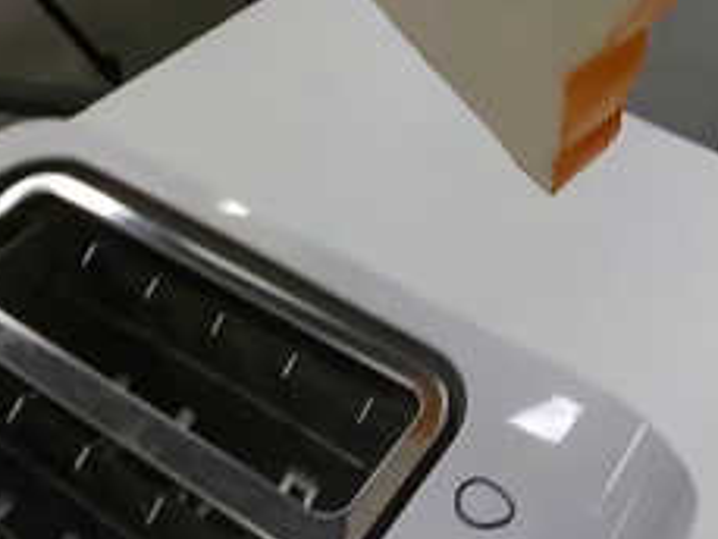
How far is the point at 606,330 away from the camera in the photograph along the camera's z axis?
1.602 ft

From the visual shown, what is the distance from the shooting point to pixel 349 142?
1.967 ft

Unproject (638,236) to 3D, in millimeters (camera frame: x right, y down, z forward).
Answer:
(157, -19, 530)

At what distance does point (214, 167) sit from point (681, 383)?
0.997 feet

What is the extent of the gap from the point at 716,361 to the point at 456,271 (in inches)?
5.61

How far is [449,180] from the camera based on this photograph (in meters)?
0.569

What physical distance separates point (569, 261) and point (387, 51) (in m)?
0.226

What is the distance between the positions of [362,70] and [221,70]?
0.097 metres

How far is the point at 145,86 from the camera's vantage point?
2.151 feet

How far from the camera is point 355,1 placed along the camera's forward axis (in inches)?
27.63

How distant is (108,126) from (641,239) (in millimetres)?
346

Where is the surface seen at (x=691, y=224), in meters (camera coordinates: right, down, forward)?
(0.188, -0.026, 0.533)

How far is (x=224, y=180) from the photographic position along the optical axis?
1.916 feet

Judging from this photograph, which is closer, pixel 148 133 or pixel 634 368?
pixel 634 368

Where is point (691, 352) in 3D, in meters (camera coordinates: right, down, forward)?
(0.167, 0.042, 0.475)

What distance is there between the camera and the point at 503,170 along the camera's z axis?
0.573 meters

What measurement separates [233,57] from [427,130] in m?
0.158

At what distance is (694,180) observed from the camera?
21.86 inches

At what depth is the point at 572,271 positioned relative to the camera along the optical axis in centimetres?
51.7
